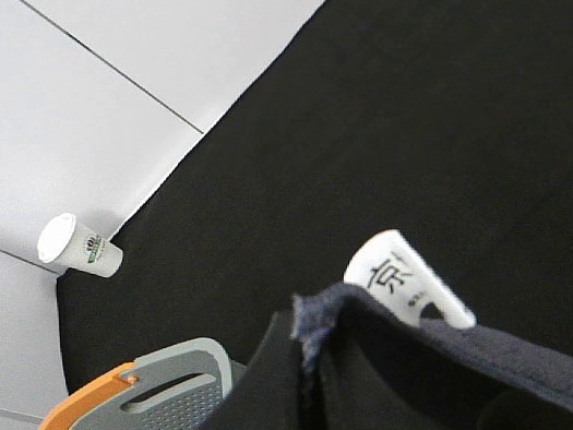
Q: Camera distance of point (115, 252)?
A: Close to 38.7 in.
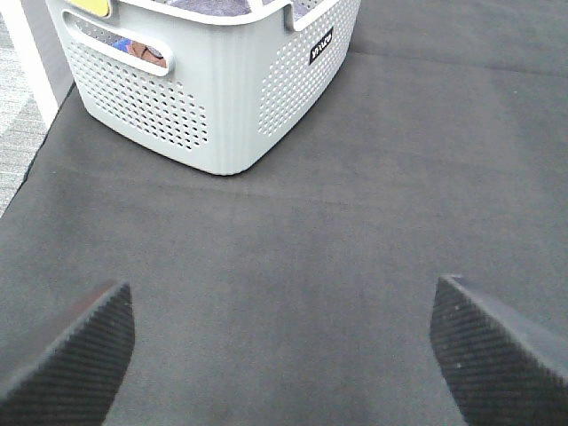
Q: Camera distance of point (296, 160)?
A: Close to 20.4 in.
